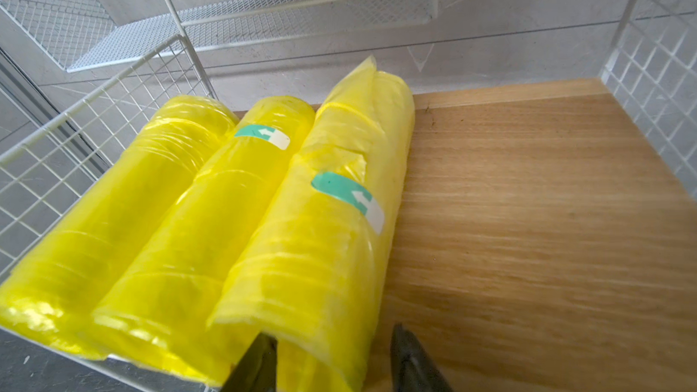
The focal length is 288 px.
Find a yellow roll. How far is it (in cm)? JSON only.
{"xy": [321, 210], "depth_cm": 9.1}
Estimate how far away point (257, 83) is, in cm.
42.2
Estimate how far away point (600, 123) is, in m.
0.155
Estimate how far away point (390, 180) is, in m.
0.119
